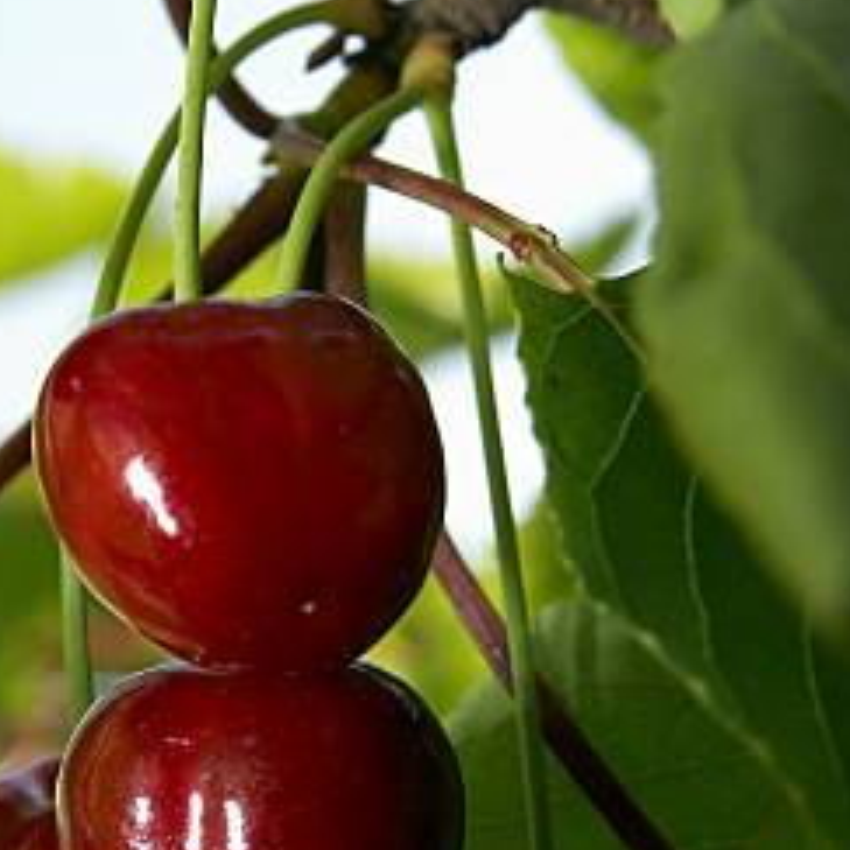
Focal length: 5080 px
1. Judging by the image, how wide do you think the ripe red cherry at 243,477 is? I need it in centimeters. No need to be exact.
2 cm
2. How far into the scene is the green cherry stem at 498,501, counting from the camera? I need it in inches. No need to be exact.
12 in
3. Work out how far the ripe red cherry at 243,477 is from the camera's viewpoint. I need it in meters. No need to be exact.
0.28 m
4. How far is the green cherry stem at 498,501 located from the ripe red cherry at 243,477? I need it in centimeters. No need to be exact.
4 cm
